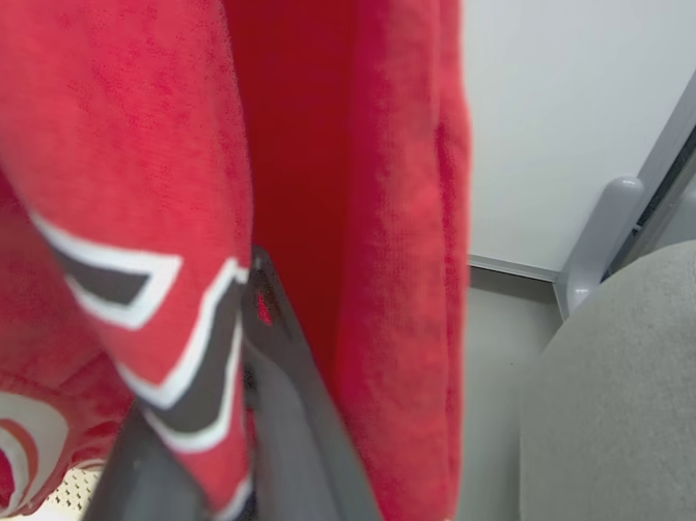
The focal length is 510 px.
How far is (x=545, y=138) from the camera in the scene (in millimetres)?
639

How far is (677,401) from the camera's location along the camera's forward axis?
13.02 inches

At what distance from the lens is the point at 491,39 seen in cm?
57.2

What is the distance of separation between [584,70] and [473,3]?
0.457 feet

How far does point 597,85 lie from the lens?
1.943 ft

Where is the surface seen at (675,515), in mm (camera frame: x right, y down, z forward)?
(162, 128, 291)

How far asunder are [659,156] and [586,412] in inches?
14.67

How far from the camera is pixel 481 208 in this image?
716mm

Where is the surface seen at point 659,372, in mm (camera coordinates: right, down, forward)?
(187, 68, 353)

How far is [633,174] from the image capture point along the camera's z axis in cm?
65.7

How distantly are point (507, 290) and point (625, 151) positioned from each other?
0.277 meters

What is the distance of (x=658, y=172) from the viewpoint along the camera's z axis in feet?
2.141

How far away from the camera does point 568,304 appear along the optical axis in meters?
0.743

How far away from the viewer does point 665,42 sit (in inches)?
21.90

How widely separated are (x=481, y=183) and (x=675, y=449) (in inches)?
16.84

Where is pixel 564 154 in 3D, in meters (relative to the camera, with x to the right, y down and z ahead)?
(0.249, -0.125, 0.650)
